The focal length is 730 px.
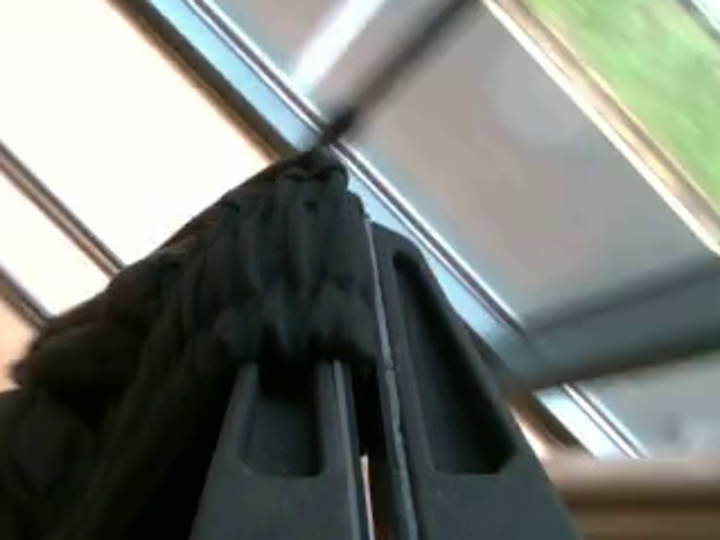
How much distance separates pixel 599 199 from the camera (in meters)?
1.331

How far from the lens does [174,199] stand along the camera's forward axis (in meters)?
1.355

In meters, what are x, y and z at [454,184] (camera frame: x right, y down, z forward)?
(0.186, -0.172, 1.499)

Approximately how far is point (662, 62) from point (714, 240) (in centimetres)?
33.4

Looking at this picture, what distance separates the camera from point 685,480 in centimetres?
122.7

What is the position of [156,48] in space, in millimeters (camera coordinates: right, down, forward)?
(-402, -437, 1421)

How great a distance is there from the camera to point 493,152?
1.389 metres

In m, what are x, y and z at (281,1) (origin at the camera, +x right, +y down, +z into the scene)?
(-0.154, -0.518, 1.410)

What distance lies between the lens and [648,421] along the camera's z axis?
159.9cm

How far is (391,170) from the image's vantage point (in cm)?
154.2

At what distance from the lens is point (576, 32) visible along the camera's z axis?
1.137 m

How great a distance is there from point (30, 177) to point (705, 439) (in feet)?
3.967

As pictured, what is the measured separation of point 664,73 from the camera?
3.644 ft

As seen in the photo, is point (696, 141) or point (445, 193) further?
point (445, 193)

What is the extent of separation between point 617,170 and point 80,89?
0.962 metres

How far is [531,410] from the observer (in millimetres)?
1543

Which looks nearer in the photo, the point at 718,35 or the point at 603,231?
the point at 718,35

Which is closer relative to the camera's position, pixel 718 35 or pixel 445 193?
pixel 718 35

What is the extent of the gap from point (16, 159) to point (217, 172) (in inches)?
14.55

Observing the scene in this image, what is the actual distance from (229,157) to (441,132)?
0.412 meters

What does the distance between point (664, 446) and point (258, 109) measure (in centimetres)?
95.1
